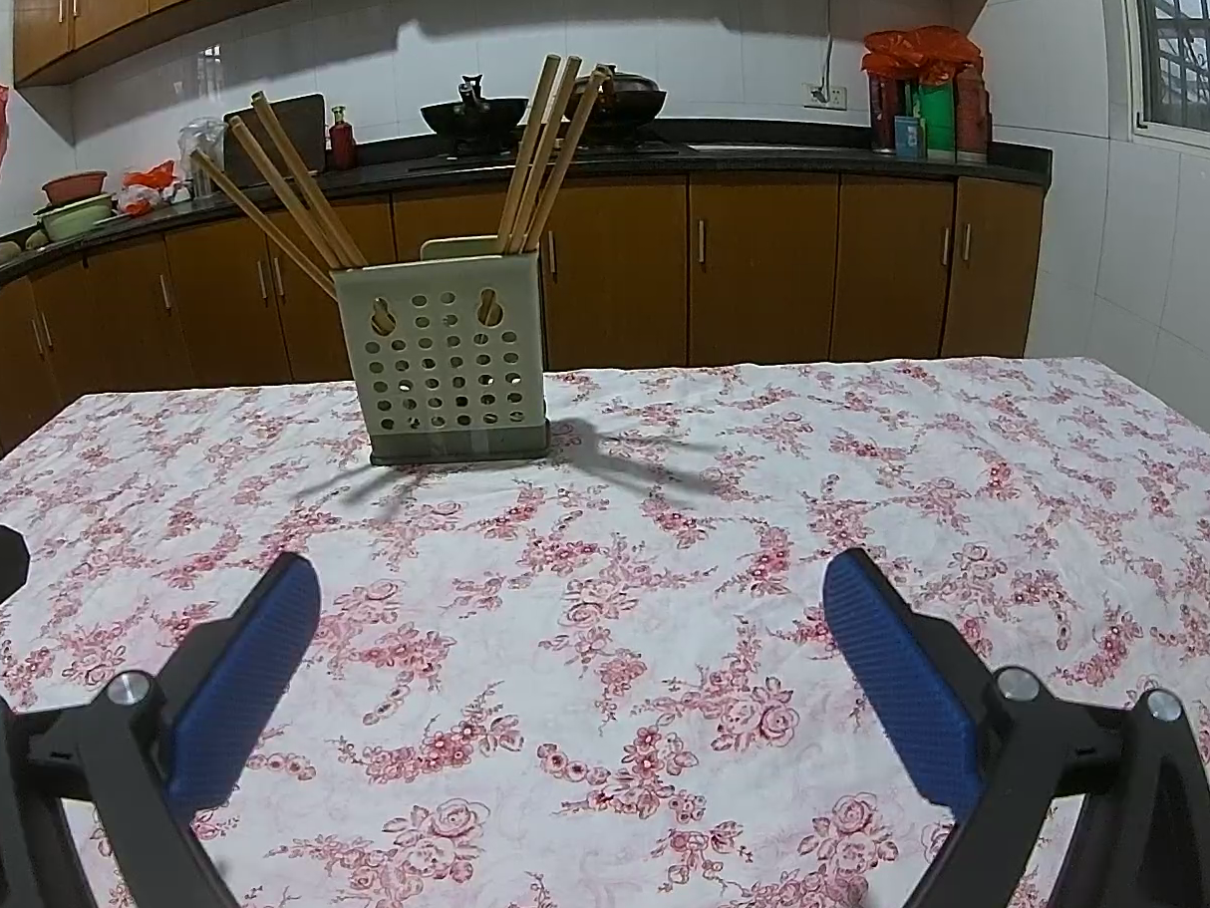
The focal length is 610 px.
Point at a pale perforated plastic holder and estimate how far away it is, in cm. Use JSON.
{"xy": [447, 330], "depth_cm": 38.5}
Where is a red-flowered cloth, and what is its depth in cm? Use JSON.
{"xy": [574, 770], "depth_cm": 20.3}
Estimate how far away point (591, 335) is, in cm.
163.1
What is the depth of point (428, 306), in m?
0.38
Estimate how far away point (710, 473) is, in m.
0.40
